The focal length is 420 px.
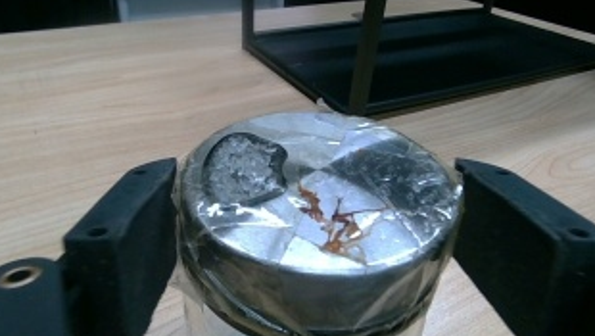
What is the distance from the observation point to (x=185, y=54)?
37.4 centimetres

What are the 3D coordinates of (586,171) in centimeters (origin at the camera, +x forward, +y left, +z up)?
(25.2, -16.8, -0.2)

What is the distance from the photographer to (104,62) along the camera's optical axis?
1.133 ft

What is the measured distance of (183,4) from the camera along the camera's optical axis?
5.419 feet

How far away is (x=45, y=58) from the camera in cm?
34.3

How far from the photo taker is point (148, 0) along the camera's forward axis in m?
1.593

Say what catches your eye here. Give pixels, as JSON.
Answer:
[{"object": "foil-and-tape-covered metal lid", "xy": [317, 202]}]

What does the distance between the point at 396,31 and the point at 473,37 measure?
0.080m

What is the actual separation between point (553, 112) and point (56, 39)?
0.433 m

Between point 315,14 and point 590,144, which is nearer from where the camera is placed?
point 590,144

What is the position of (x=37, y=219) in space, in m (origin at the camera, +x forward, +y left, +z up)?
(0.189, 0.123, -0.025)

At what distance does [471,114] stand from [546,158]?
0.061 metres

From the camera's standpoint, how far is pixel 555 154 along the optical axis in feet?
0.874

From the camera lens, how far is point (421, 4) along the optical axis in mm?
609

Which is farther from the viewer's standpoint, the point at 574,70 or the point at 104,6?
the point at 104,6

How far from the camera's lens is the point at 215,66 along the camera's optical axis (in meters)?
0.356

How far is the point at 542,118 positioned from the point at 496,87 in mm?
51

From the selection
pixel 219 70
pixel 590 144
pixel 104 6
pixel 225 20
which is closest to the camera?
pixel 590 144
